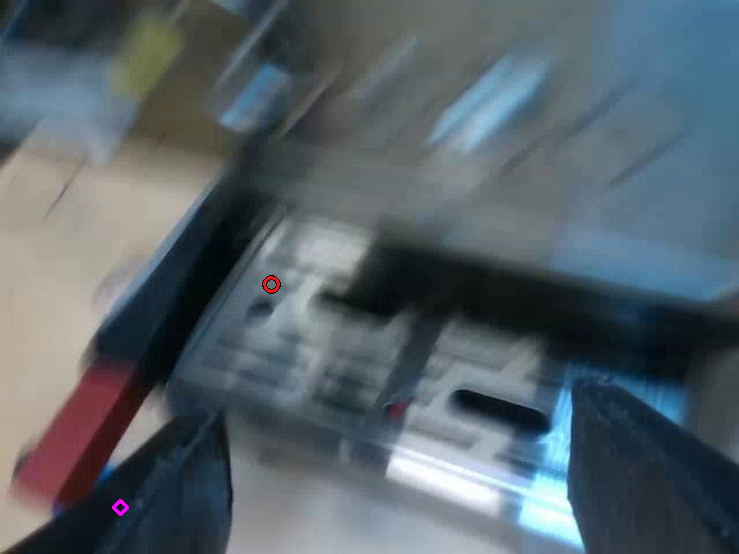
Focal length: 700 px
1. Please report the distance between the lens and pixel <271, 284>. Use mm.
463 mm
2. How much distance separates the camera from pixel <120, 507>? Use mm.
79 mm
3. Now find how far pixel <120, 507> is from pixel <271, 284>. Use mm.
388 mm
